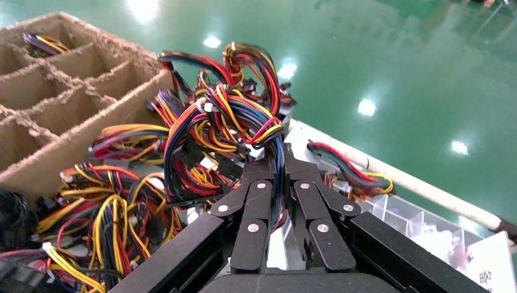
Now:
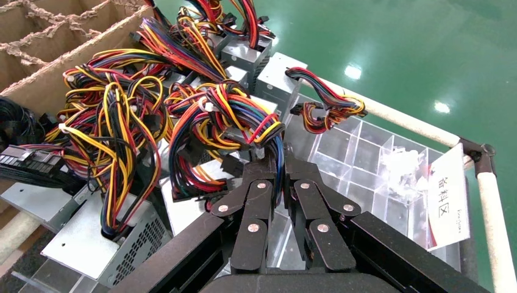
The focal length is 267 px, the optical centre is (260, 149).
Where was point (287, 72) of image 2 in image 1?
[309, 146]
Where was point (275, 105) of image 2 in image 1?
hidden
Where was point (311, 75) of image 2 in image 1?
[335, 153]
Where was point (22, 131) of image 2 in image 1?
[12, 223]
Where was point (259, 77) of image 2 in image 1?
hidden
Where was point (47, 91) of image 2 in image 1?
[49, 170]
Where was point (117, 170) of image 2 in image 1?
out of view
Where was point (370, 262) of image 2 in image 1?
on the gripper
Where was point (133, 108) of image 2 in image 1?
[133, 221]
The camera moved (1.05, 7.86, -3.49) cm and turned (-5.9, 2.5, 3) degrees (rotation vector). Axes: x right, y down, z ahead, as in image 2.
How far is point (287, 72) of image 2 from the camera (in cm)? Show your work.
In image 1: (309, 146)
Lens distortion: small
Corrected for the turn = (309, 146) rotated by (5.9, -2.5, -3) degrees = (296, 116)
Parallax in y = 116 − 72 = 44 px
Pixels from centre = 116 − 149 = -33 px
Depth = (focal length × move down − pixels from centre × move ahead) ÷ parallax = (267 × 7.86 − (-33) × (-3.49)) ÷ 44 = (2098.62 − 115.17) ÷ 44 = 1983.45 ÷ 44 = 45.1 cm
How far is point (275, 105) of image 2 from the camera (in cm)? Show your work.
In image 1: hidden, so can't triangulate
Depth ≈ 40.1 cm
